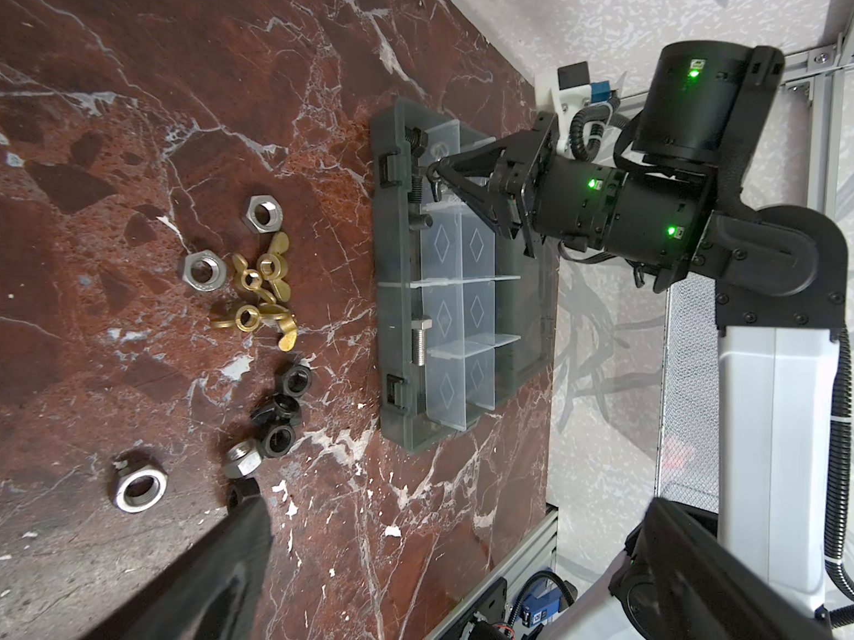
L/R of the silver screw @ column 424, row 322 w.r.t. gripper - Left
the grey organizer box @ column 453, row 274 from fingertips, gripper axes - Left by 0.2 centimeters, then down by 5.1 centimeters, then forward by 28.6 centimeters
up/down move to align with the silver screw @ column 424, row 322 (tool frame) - Down by 9.5 centimeters
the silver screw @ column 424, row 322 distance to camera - 38.0 centimeters
